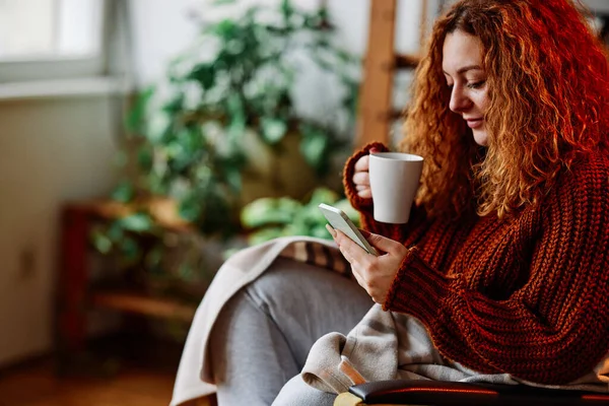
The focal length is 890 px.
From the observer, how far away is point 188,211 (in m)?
2.60

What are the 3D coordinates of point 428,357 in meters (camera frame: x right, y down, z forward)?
(0.20, 0.25, 1.41)

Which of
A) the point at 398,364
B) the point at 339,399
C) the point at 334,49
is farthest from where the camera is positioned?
the point at 334,49

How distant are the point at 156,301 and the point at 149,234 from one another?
0.27 m

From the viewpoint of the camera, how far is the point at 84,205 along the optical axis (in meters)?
2.78

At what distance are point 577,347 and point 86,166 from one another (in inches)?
78.6

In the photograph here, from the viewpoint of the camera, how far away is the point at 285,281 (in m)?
1.58

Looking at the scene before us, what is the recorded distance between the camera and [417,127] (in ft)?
5.30

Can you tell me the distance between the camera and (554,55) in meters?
1.33

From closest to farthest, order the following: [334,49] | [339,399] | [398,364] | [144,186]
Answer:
1. [339,399]
2. [398,364]
3. [334,49]
4. [144,186]

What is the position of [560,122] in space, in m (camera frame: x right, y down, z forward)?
(0.38, -0.12, 1.31)

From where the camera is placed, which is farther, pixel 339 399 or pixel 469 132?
pixel 469 132

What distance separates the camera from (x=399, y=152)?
159cm

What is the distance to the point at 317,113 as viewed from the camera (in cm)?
270

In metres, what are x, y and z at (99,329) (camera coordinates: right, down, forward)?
(-0.68, 0.42, 2.97)

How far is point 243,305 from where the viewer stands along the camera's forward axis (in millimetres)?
1561

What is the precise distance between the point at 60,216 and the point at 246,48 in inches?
32.1

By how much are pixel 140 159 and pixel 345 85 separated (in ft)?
2.27

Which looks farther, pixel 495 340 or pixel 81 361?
pixel 81 361

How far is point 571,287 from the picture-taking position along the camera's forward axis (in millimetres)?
1224

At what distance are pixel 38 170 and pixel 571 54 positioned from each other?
5.93 feet

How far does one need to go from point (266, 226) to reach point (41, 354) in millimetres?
878

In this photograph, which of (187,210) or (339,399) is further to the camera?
(187,210)
